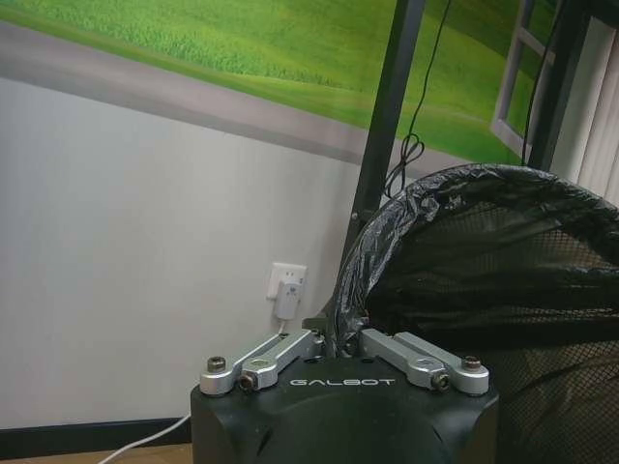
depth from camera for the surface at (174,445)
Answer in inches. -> 32.8 inches
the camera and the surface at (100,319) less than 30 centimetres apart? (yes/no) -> no
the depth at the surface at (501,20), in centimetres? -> 99.3 centimetres
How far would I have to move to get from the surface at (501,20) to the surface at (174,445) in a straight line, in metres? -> 1.315 metres
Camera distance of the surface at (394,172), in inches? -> 30.5 inches
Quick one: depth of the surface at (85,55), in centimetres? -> 64.7 centimetres
